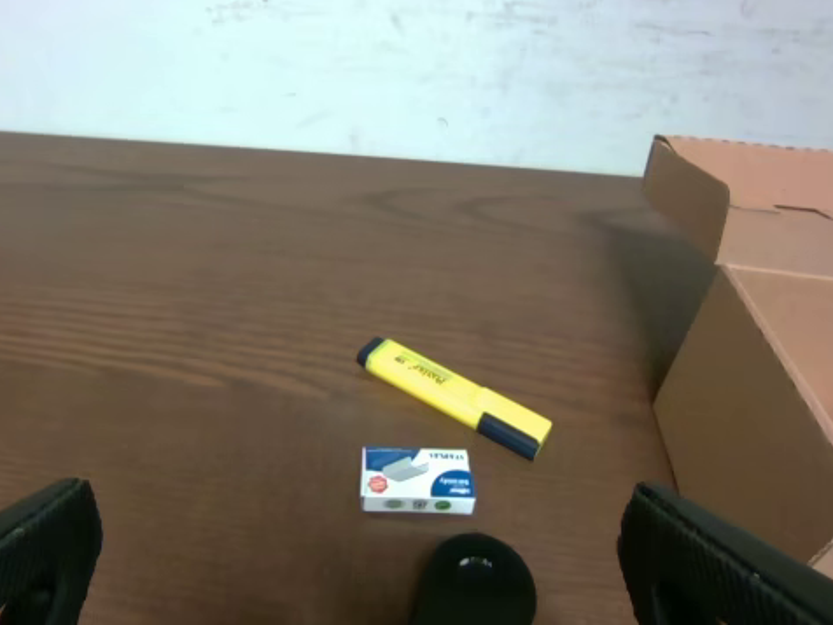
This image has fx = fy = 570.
Query: Side of the yellow highlighter with respect to the end effector: left or right?
Result: right
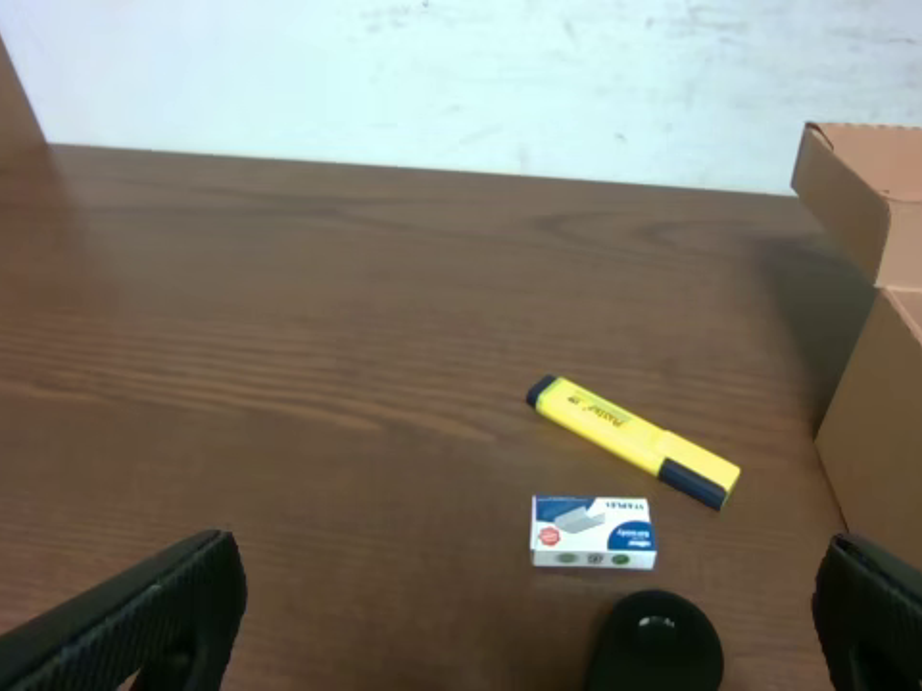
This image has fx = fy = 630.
Query: Side of the yellow highlighter with respect to the end effector: left or right?
Result: right
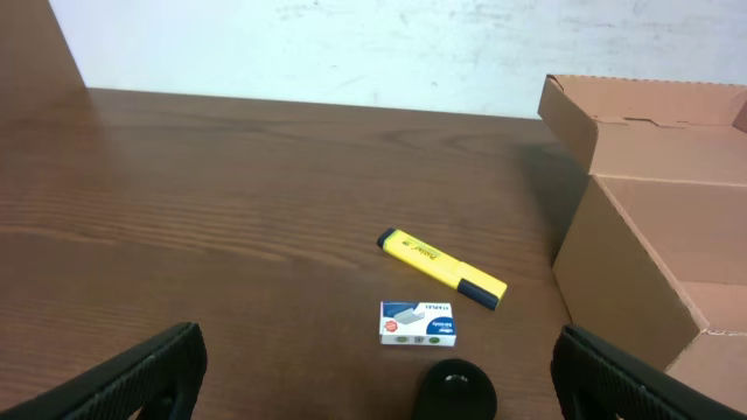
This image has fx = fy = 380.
Query: Side of the yellow highlighter with respect to the end effector: left or right?
Result: right
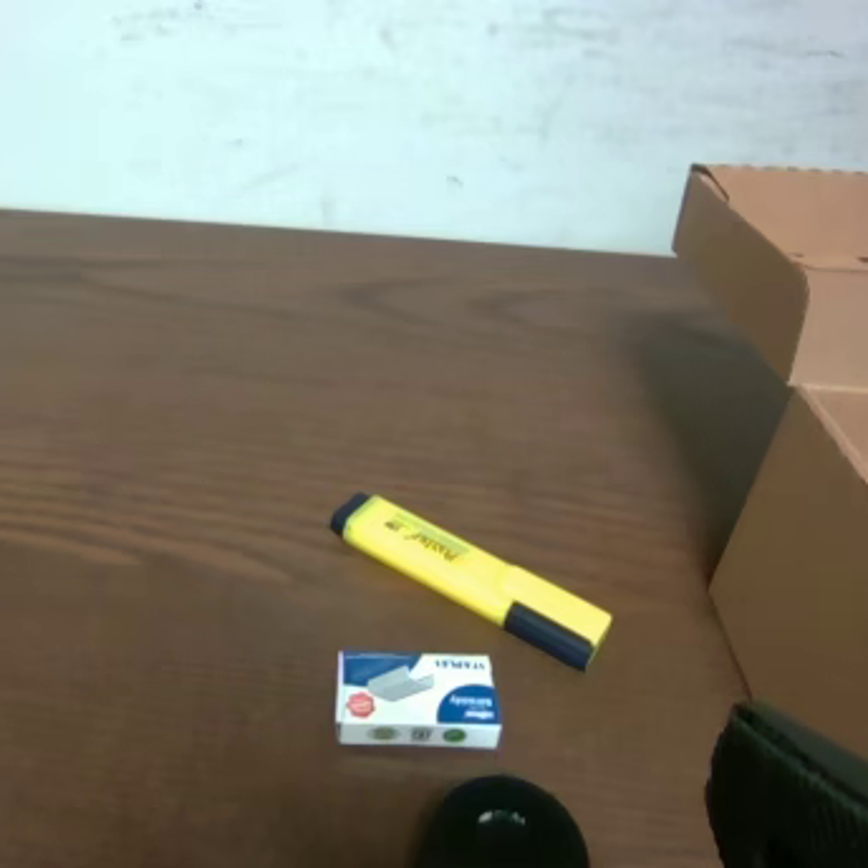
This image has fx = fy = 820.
Query: Side of the yellow highlighter with respect to the end effector: left or right?
Result: right
